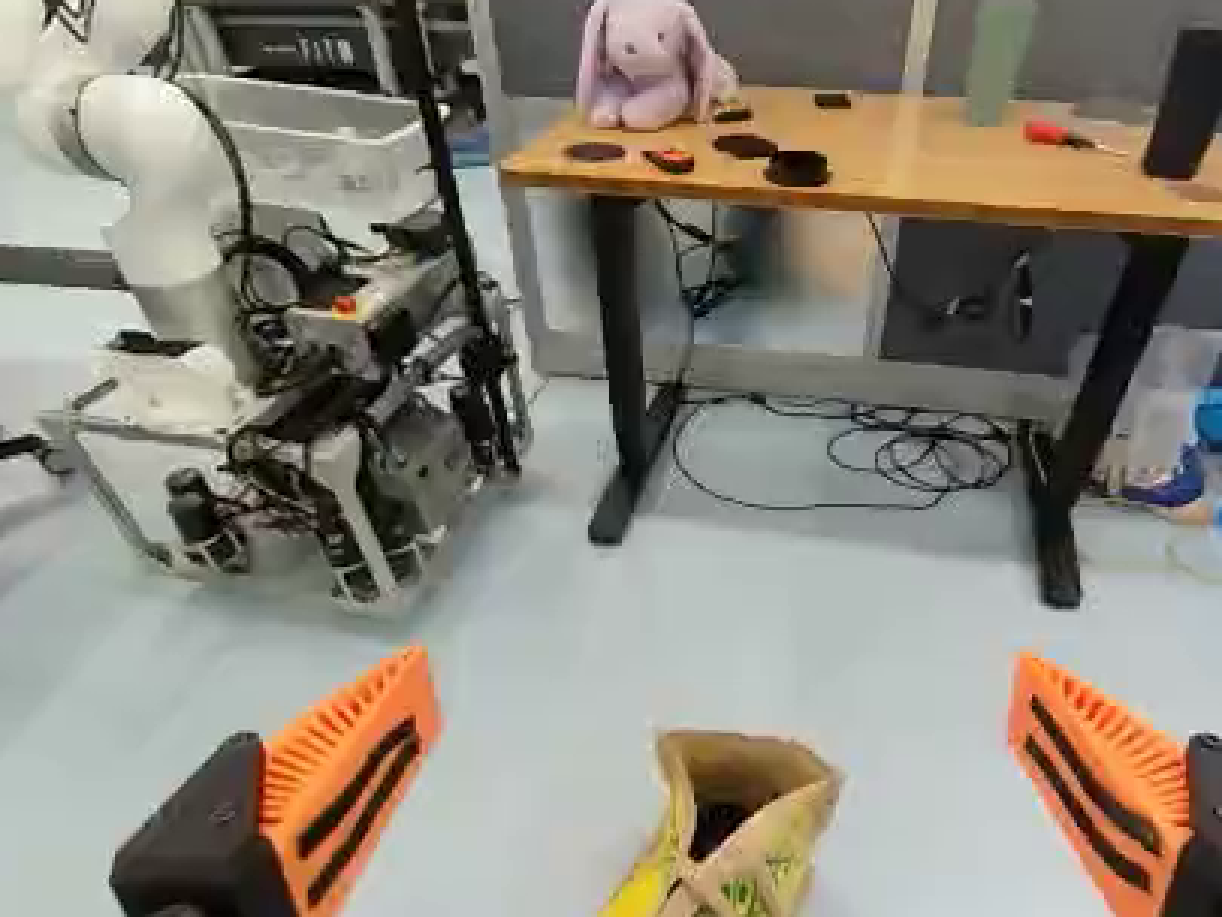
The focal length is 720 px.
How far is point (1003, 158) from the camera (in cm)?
98.7
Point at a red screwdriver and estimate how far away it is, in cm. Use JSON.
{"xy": [1045, 134], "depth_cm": 103.6}
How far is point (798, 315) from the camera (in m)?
1.529
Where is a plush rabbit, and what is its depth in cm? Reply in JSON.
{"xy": [650, 67], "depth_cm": 97.4}
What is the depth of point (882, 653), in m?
1.165
